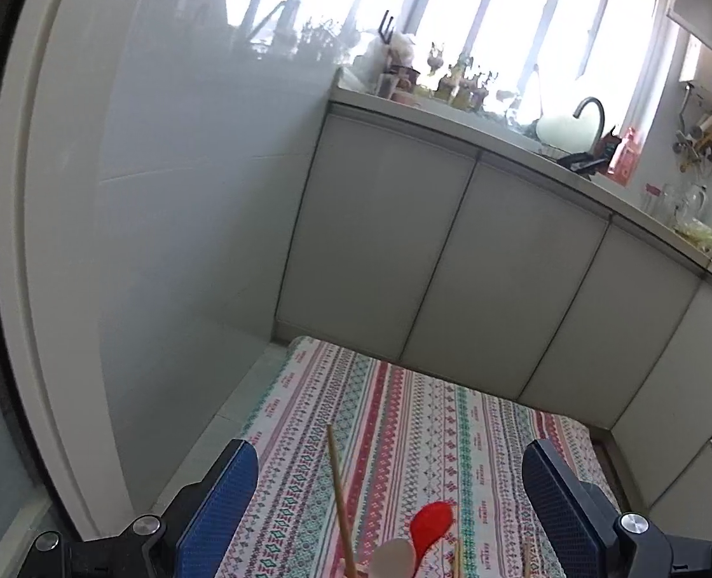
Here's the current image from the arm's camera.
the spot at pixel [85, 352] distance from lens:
212 millimetres
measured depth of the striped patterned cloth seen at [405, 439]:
532 millimetres
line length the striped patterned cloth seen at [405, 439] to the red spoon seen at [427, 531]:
321 millimetres
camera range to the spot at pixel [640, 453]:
907 millimetres
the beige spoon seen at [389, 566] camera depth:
222 millimetres
